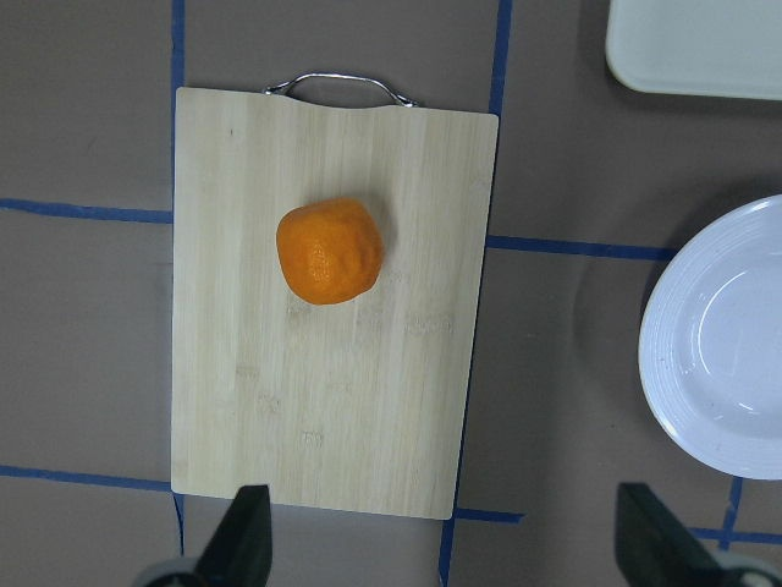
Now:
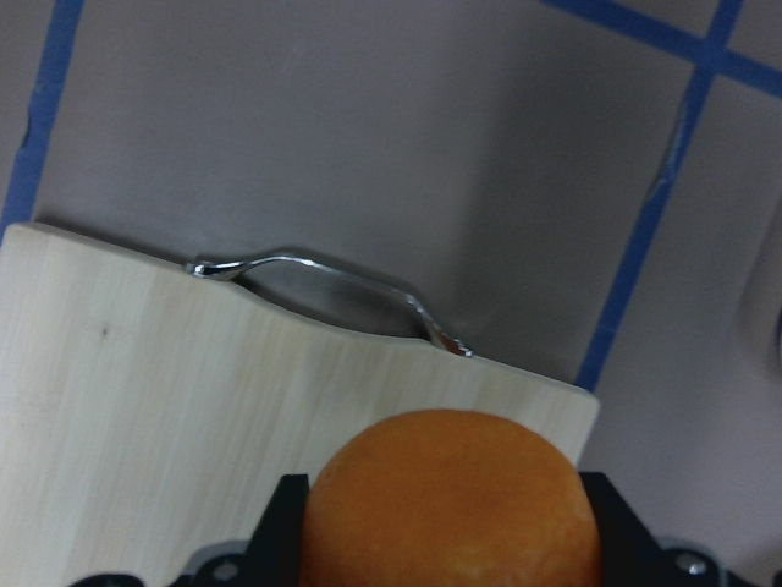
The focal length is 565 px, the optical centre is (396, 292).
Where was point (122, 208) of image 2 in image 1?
[225, 67]
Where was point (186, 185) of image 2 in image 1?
[253, 47]
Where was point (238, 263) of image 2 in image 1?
[287, 83]
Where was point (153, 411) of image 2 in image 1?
[264, 171]
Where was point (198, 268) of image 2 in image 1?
[267, 89]
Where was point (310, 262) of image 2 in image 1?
[324, 74]
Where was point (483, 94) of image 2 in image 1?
out of view
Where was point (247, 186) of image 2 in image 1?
[283, 39]
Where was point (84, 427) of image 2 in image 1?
[233, 186]
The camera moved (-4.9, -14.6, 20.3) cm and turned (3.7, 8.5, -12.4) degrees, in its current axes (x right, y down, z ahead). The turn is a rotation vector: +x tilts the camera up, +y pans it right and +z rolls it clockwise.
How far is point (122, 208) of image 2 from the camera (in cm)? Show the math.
Match in image 1: (225, 67)
Lens distortion: small
Corrected for the turn = (225, 67) rotated by (-3.7, -8.5, 12.4) degrees = (186, 57)
Shift in y = 57 − 208 = -151 px
Pixels from centre = 57 − 292 = -235 px
Depth = (focal length × move down − pixels from centre × move ahead) / shift = (565 × (-14.6) − (-235) × 20.3) / (-151) = (-8249 − (-4770.5)) / (-151) = -3478.5 / (-151) = 23.0 cm
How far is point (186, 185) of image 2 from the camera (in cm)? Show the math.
Match in image 1: (253, 47)
Lens distortion: small
Corrected for the turn = (253, 47) rotated by (-3.7, -8.5, 12.4) degrees = (220, 46)
Shift in y = 46 − 185 = -139 px
Pixels from centre = 46 − 292 = -246 px
Depth = (focal length × move down − pixels from centre × move ahead) / shift = (565 × (-14.6) − (-246) × 20.3) / (-139) = (-8249 − (-4993.8)) / (-139) = -3255.2 / (-139) = 23.4 cm
